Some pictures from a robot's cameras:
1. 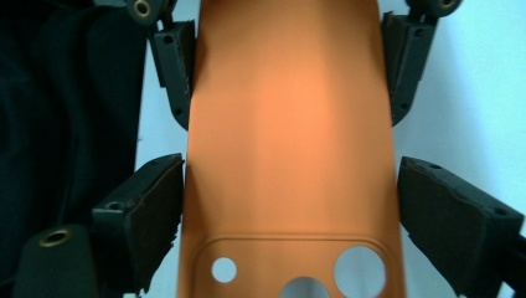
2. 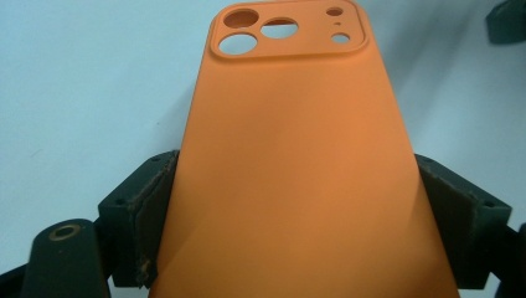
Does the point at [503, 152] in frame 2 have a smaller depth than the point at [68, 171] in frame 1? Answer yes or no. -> Yes.
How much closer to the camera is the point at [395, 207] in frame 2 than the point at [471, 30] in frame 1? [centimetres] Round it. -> 12
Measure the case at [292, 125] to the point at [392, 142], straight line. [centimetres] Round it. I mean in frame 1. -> 3
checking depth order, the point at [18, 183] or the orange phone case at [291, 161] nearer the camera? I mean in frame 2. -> orange phone case at [291, 161]
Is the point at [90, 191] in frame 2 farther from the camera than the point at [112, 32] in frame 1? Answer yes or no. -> No.
